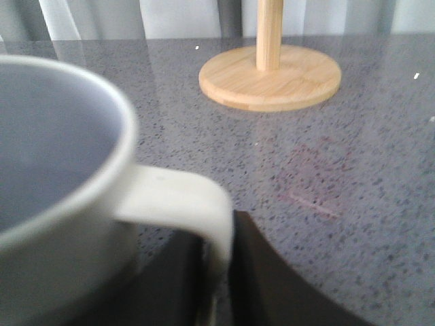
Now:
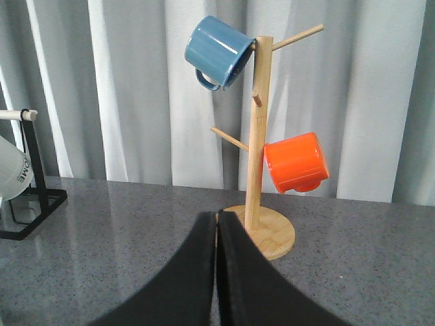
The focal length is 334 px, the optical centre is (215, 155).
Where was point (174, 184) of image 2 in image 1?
[148, 37]
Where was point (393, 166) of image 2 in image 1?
out of view
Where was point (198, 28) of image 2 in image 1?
out of view
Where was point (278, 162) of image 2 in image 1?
out of view
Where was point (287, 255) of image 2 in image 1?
[333, 98]
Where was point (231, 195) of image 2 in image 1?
[233, 42]
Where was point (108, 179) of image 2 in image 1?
[52, 39]
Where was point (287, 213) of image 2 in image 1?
[322, 53]
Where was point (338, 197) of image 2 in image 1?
[395, 31]
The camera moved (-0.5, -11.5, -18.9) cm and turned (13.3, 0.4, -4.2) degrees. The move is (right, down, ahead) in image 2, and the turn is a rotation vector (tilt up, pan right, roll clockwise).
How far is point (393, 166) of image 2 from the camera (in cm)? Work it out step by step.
Match in image 1: out of view, so can't triangulate
Estimated depth ≈ 58.0 cm
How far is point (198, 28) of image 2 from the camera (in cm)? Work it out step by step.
Match in image 1: out of view, so can't triangulate
Estimated depth ≈ 41.3 cm
